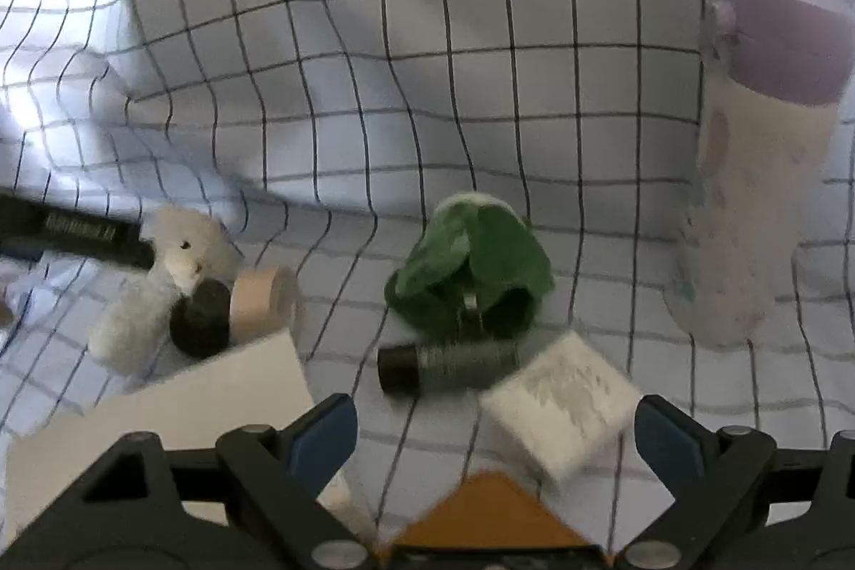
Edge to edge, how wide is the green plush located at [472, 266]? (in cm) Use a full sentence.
The breadth of the green plush located at [472, 266] is about 6.8 centimeters.

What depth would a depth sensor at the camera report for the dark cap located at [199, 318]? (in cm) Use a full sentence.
The camera's distance to the dark cap located at [199, 318] comes out to 25.9 centimeters.

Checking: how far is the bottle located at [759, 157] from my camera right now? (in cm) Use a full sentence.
The bottle located at [759, 157] is at a depth of 18.4 centimeters.

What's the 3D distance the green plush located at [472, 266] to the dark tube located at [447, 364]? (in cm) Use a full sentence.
The straight-line distance between the green plush located at [472, 266] and the dark tube located at [447, 364] is 4.9 centimeters.

